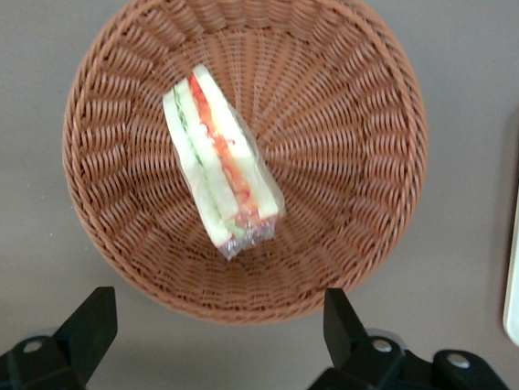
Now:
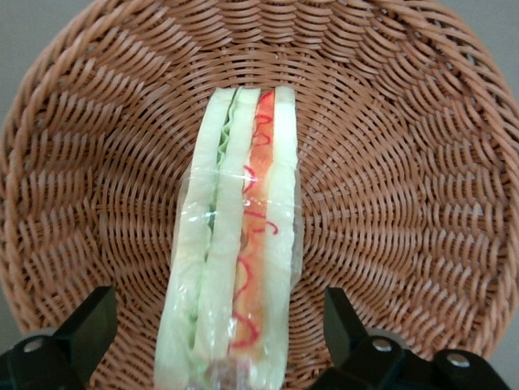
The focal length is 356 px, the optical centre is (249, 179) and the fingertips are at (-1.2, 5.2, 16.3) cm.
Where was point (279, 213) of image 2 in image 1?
[229, 132]
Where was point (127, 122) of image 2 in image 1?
[131, 151]
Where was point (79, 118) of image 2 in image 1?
[104, 166]
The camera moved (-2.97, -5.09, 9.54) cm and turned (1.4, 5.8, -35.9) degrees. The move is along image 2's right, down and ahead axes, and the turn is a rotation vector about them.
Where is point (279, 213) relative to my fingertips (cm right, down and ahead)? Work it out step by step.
In image 1: (229, 132)
Lens distortion: small
Without the rotation = (229, 132) rotated by (-1.4, -5.8, 35.9) degrees = (224, 126)
Shift in y = 126 - 213 = -87 px
Pixels from centre = 126 - 179 = -53 px
Depth = (focal length * move down - pixels from centre * move ahead) / shift = (356 * (-5.09) - (-53) * 9.54) / (-87) = (-1812.04 - (-505.62)) / (-87) = -1306.42 / (-87) = 15.0 cm
Right of the camera = (x - centre x) * depth / focal length = (279 - 249) * 15.0 / 356 = 1.3 cm
Down from the camera = (y - centre y) * depth / focal length = (213 - 179) * 15.0 / 356 = 1.4 cm
From the fingertips = (right, down, depth) - fingertips = (1.3, 1.4, 15.0) - (-1.2, 5.2, 16.3) = (2.5, -3.8, -1.3) cm
Between the fingers? no
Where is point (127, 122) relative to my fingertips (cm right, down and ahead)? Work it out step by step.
In image 1: (131, 151)
Lens distortion: small
Without the rotation = (131, 151) rotated by (-1.4, -5.8, 35.9) degrees = (130, 81)
Shift in y = 81 - 122 = -41 px
Pixels from centre = 81 - 179 = -98 px
Depth = (focal length * move down - pixels from centre * move ahead) / shift = (356 * (-5.09) - (-98) * 9.54) / (-41) = (-1812.04 - (-934.92)) / (-41) = -877.12 / (-41) = 21.4 cm
Right of the camera = (x - centre x) * depth / focal length = (127 - 249) * 21.4 / 356 = -7.3 cm
Down from the camera = (y - centre y) * depth / focal length = (122 - 179) * 21.4 / 356 = -3.4 cm
From the fingertips = (right, down, depth) - fingertips = (-7.3, -3.4, 21.4) - (-1.2, 5.2, 16.3) = (-6.1, -8.6, 5.1) cm
Between the fingers? no
